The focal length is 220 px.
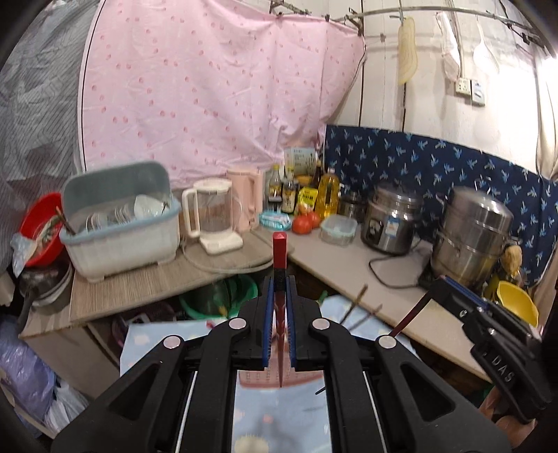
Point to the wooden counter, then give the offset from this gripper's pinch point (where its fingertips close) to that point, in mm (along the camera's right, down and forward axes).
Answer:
[146,282], offset (-394, 133, 405)

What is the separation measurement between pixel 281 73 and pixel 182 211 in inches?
33.47

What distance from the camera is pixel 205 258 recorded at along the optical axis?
0.684 metres

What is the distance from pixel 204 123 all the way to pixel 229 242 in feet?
1.631

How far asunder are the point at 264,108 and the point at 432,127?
2.892 feet

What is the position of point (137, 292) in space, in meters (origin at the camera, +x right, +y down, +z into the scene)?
(-0.402, 0.188, 0.490)

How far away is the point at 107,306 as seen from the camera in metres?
0.413

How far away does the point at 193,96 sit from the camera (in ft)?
2.244

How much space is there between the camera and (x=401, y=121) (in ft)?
3.111

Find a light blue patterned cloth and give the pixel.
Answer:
[279,411]

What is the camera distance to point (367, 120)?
3.639ft

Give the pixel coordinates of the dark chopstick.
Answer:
[412,315]

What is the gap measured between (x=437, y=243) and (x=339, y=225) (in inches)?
17.04

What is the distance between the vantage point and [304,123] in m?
1.122

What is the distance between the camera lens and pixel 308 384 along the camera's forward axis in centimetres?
37.3

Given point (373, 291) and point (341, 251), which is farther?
point (341, 251)

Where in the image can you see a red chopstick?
(280,251)

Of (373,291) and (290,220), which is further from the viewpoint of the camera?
(290,220)

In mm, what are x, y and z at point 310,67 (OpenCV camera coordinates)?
(167, -851, 914)

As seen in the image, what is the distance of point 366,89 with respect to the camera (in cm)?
103.5

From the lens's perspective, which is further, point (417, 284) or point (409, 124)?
point (409, 124)

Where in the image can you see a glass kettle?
[213, 216]

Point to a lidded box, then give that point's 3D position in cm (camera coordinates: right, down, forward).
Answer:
(338, 228), at (25.1, 1.0, 89.1)
